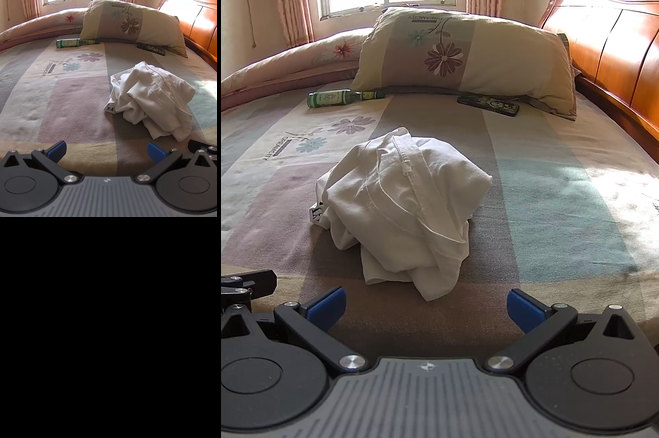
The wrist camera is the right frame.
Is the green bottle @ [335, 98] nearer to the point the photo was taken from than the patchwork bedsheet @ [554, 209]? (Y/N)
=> N.
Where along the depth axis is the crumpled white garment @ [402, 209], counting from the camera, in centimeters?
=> 22.9 centimeters.
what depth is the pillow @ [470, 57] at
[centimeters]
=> 58.4 centimeters.
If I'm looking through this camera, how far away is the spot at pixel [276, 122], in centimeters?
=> 60.1 centimeters.
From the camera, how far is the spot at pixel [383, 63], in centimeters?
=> 61.9 centimeters.
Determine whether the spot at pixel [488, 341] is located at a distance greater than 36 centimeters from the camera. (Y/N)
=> N.
